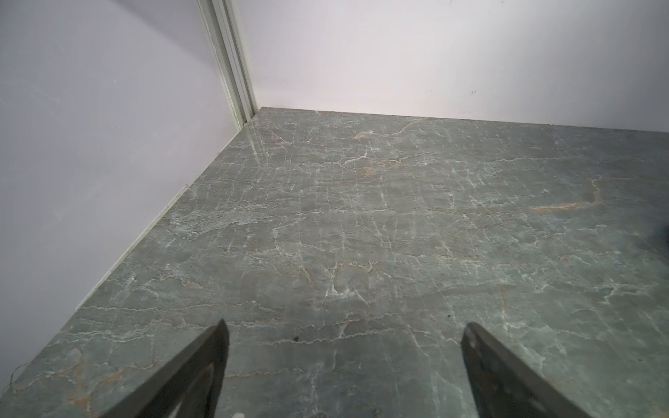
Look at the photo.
How far does the point at (524, 220) lie from the point of view of this shot?
1: 0.519 m
2: 0.247 m
2: 0.247 m
Tell me how far into the scene the point at (590, 92) sits, measured from the camera.
1: 0.111 m
2: 0.196 m
3: 0.348 m
4: 0.062 m
3: 0.348 m
Does the point at (201, 84) or the point at (159, 279) sit farther from the camera?
1: the point at (201, 84)
2: the point at (159, 279)
1: the point at (201, 84)
Depth estimate for the point at (206, 320), please.
1: 0.087 m
2: 0.187 m
2: 0.187 m
